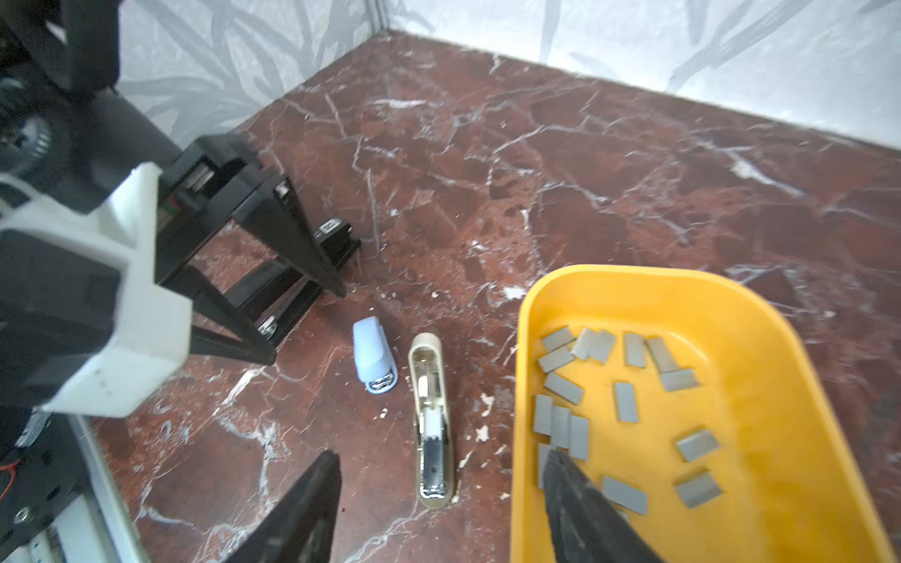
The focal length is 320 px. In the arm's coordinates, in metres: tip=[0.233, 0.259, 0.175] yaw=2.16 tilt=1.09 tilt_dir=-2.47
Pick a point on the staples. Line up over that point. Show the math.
Staples: at (626, 401)
Going straight down, the gripper lands at: (470, 500)
Offset right in the picture: about 0.122 m
Offset up in the picture: about 0.057 m
Picture right, in the arm's axes = (cos(yaw), sin(yaw)) = (cos(2.16), sin(2.16)) = (-0.556, 0.831)
Picture up, in the arm's axes = (-sin(yaw), cos(yaw)) = (-0.831, -0.556)
Move = offset right * picture right + offset up * picture up = 0.122 * (-0.556, 0.831) + 0.057 * (-0.831, -0.556) = (-0.115, 0.070) m
Goal = tip + move = (0.233, 0.259) + (-0.115, 0.070) = (0.118, 0.329) m
Distance to move = sqrt((-0.115)^2 + 0.070^2) = 0.135 m
Lined up already (within 0.02 m)? 0.135 >= 0.02, so no
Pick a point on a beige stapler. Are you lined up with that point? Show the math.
Beige stapler: at (432, 420)
Going straight down, the gripper lands at: (470, 500)
Offset right in the picture: about -0.024 m
Offset up in the picture: about 0.047 m
Picture right, in the arm's axes = (cos(yaw), sin(yaw)) = (cos(2.16), sin(2.16)) = (-0.556, 0.831)
Picture up, in the arm's axes = (-sin(yaw), cos(yaw)) = (-0.831, -0.556)
Move = offset right * picture right + offset up * picture up = -0.024 * (-0.556, 0.831) + 0.047 * (-0.831, -0.556) = (-0.026, -0.046) m
Goal = tip + move = (0.233, 0.259) + (-0.026, -0.046) = (0.207, 0.213) m
Distance to move = sqrt((-0.026)^2 + (-0.046)^2) = 0.053 m
Lined up (within 0.02 m)? 0.053 >= 0.02, so no
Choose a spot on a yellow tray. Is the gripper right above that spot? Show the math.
Yellow tray: at (635, 274)
Going straight down, the gripper lands at: (470, 500)
Offset right in the picture: about 0.132 m
Offset up in the picture: about 0.124 m
Picture right, in the arm's axes = (cos(yaw), sin(yaw)) = (cos(2.16), sin(2.16)) = (-0.556, 0.831)
Picture up, in the arm's axes = (-sin(yaw), cos(yaw)) = (-0.831, -0.556)
Move = offset right * picture right + offset up * picture up = 0.132 * (-0.556, 0.831) + 0.124 * (-0.831, -0.556) = (-0.176, 0.041) m
Goal = tip + move = (0.233, 0.259) + (-0.176, 0.041) = (0.057, 0.300) m
Distance to move = sqrt((-0.176)^2 + 0.041^2) = 0.181 m
Lined up (within 0.02 m)? 0.181 >= 0.02, so no
